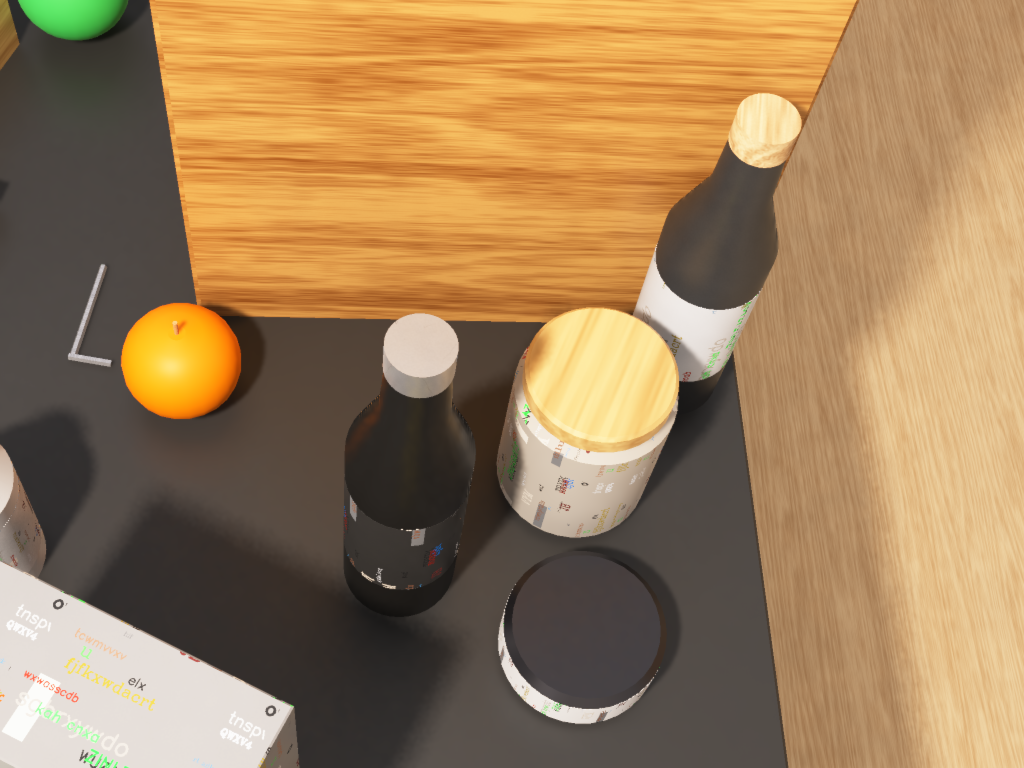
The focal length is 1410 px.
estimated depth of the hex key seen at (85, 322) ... 81.4 centimeters
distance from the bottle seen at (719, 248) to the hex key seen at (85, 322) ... 36.9 centimeters
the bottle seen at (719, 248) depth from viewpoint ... 69.7 centimeters
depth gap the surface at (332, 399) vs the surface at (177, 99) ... 14.6 centimeters
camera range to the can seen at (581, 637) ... 71.9 centimeters
